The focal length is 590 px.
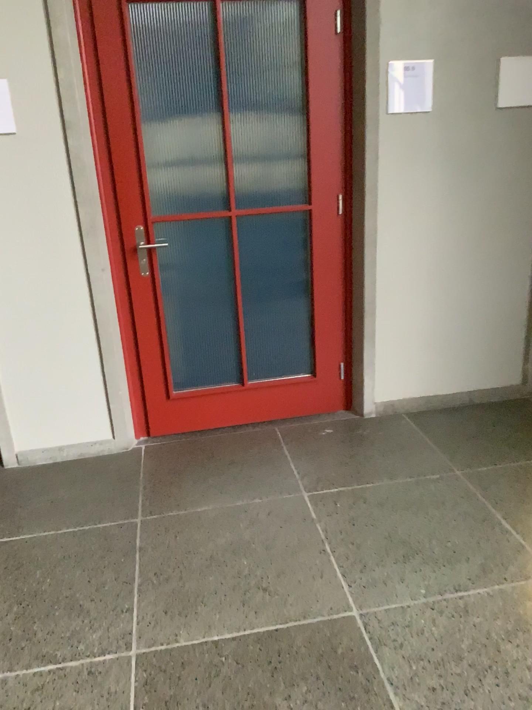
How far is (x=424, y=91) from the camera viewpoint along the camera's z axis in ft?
8.87

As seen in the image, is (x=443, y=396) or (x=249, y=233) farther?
(x=443, y=396)

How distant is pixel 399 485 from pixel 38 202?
1964 mm

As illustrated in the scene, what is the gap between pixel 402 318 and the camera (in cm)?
305

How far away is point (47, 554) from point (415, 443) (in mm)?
1698

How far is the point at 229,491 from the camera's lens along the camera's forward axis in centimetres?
254

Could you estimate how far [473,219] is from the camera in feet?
9.66

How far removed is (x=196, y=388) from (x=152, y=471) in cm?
50

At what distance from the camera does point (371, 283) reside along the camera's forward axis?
2.95 metres

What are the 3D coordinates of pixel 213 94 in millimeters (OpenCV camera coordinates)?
(-232, -1138, 2658)

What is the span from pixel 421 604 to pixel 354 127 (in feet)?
6.50

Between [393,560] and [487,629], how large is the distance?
1.27ft

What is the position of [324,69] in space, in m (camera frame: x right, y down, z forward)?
(0.27, -1.24, 2.64)

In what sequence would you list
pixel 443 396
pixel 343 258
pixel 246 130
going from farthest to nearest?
pixel 443 396
pixel 343 258
pixel 246 130

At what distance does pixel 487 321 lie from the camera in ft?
10.3

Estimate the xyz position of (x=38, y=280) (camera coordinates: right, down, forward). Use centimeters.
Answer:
(-101, -30, 264)

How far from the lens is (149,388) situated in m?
2.96

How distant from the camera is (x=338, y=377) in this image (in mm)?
3143

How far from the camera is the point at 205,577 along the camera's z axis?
2037 mm

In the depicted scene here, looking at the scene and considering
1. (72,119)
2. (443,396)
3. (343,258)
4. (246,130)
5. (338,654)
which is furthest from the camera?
(443,396)

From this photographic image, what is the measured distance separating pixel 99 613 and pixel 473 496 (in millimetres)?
1490

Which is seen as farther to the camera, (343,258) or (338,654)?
(343,258)

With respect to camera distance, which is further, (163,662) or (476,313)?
(476,313)
